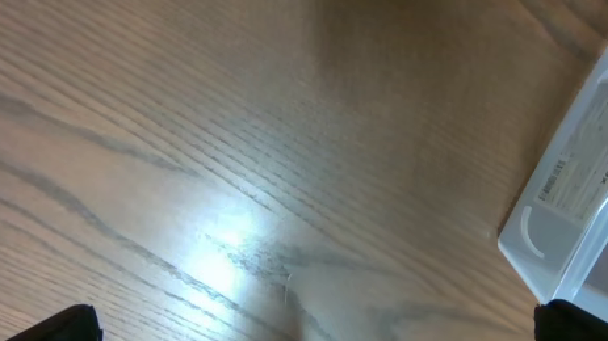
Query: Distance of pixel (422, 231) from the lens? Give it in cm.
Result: 28.6 centimeters
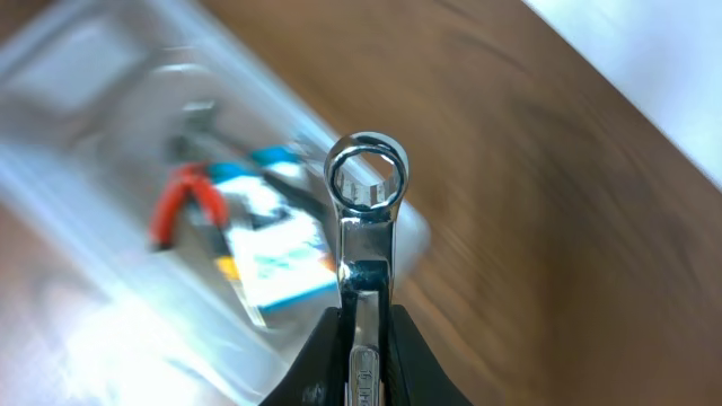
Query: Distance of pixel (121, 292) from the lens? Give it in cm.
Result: 34.1 centimeters
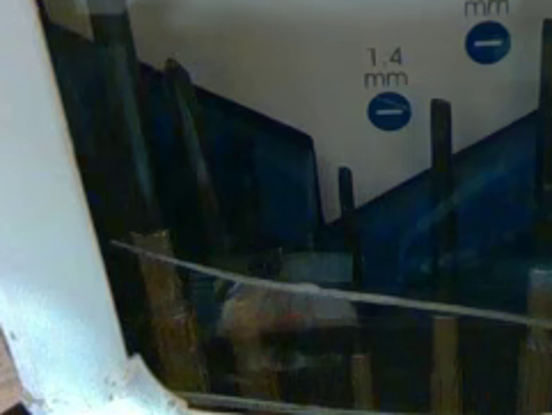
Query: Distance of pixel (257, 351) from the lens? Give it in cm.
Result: 6.6 centimeters
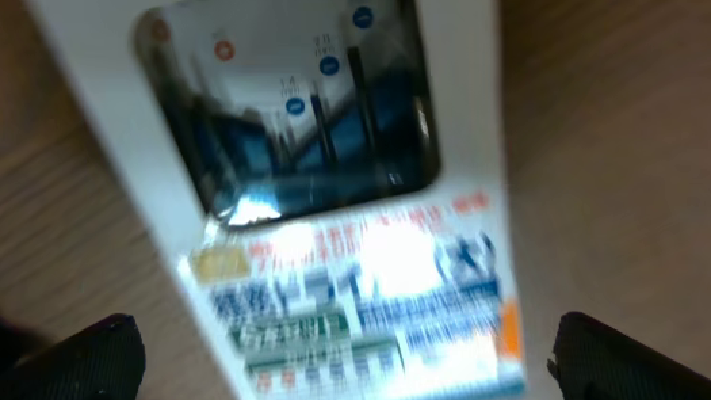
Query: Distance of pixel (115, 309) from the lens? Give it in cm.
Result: 12.1 centimeters
